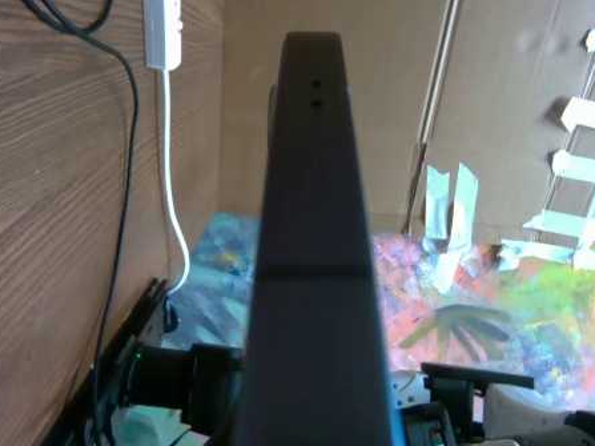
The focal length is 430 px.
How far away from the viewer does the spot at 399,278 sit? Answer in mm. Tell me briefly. Seen from the camera, the spot at 399,278 lies at a depth of 1039 mm.
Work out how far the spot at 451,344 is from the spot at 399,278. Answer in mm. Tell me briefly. Measured point to point, the spot at 451,344 and the spot at 399,278 are 247 mm apart.
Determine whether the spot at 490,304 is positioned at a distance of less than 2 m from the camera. yes
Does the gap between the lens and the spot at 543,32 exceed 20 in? yes
